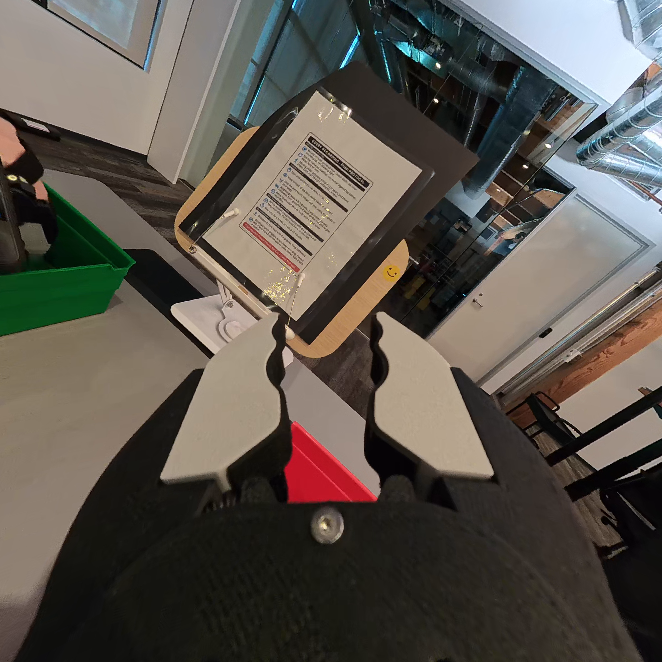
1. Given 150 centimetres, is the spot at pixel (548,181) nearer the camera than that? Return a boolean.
False
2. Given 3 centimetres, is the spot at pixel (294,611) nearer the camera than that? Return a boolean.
False
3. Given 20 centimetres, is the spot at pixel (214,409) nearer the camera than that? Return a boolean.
True
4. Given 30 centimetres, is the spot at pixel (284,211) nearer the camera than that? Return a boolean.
False
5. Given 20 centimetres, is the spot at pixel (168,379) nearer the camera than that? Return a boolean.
False
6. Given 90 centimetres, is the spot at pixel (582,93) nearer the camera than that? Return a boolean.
False
